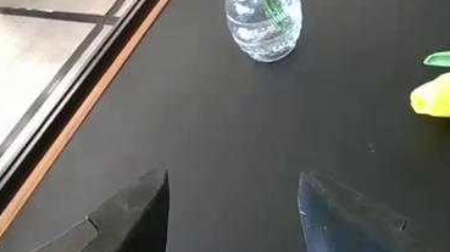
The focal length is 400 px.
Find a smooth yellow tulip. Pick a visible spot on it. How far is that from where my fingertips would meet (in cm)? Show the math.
Where the fingertips would meet: pixel (239, 190), depth ≈ 11.0 cm
Smooth yellow tulip: pixel (445, 99), depth ≈ 29.4 cm
Forward = object depth − fingertip depth = 29.4 − 11.0 = 18.4 cm
Right of the fingertips ≈ 17.2 cm
Down from the fingertips ≈ -3.6 cm
Straight-line distance = √(forward² + right² + down²) = √(18.4² + 17.2² + (-3.6)²) = 25.4 cm
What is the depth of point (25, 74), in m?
2.210
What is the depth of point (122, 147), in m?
0.407
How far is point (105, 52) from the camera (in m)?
0.498
